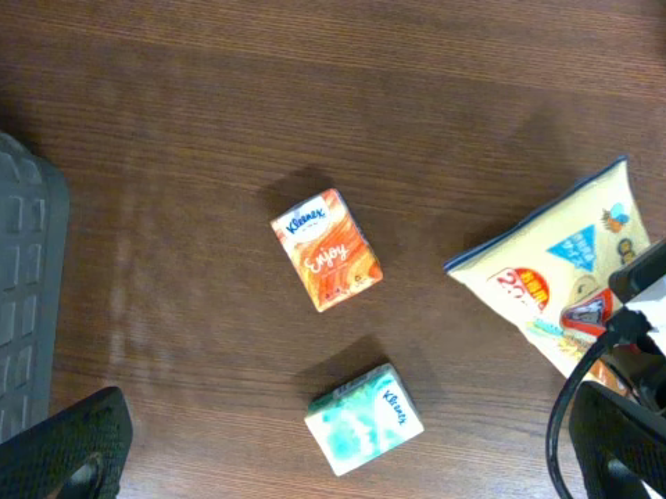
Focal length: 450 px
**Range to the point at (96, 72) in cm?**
About 35.5cm from the camera.

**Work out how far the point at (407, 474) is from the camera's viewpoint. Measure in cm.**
The point at (407, 474) sits about 35.5cm away.

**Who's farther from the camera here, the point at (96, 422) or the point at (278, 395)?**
It would be the point at (278, 395).

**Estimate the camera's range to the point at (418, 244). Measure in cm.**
34.3cm, roughly.

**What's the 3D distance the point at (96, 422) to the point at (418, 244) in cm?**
That's roughly 28.2cm.

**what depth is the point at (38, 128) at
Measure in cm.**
The point at (38, 128) sits about 36.2cm away.

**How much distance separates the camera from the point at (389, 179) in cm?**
34.1cm or so.

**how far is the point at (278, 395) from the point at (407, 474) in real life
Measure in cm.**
Roughly 12.1cm in a straight line.

